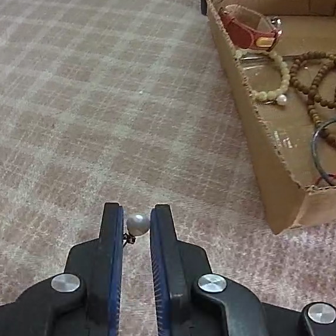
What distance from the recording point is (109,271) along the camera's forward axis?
0.087 m

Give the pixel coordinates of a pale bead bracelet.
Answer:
[274,77]

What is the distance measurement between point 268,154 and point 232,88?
10.8cm

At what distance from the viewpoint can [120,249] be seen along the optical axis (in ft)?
0.320

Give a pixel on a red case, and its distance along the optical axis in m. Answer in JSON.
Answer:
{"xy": [247, 31], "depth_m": 0.278}

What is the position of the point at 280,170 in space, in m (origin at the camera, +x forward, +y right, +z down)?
(0.189, 0.061, 0.003)

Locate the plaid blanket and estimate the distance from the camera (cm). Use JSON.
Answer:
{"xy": [40, 93], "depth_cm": 30.3}

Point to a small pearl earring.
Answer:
(137, 223)

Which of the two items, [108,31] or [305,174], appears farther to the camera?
[108,31]

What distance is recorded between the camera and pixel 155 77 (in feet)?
1.024

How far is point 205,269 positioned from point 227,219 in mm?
147

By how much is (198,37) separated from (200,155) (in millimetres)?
144

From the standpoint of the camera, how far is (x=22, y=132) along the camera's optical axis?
0.278m

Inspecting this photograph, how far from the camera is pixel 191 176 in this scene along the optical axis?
255 millimetres

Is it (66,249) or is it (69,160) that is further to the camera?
(69,160)

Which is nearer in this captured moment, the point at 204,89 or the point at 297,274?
the point at 297,274

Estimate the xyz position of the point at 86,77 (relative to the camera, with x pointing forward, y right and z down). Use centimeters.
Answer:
(31.4, -7.4, -8.2)

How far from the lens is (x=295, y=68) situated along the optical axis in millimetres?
304

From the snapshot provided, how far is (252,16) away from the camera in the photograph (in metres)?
0.318

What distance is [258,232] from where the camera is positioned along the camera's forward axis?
0.231 m
